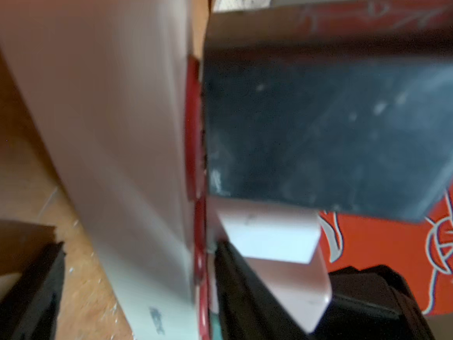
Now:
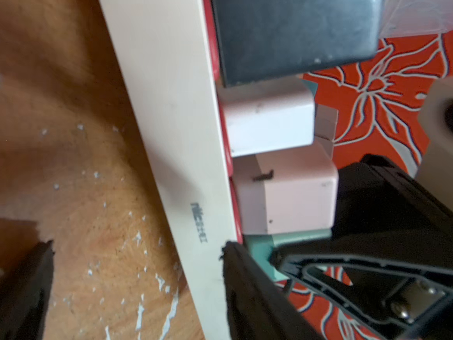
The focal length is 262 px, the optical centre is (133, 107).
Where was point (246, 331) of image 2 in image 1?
on the gripper
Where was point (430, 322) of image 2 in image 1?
out of view
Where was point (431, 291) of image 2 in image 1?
out of view
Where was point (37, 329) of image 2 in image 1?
on the gripper
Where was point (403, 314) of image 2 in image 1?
out of view
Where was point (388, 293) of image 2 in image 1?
out of view
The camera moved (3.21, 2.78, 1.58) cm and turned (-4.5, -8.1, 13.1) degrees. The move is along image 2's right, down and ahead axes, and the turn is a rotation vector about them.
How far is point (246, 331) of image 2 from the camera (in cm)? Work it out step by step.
Match in image 1: it moves with the camera, so can't triangulate
Depth by eye ≈ 8.0 cm
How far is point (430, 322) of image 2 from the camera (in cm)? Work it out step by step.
Match in image 1: out of view, so can't triangulate
Depth by eye ≈ 13.5 cm
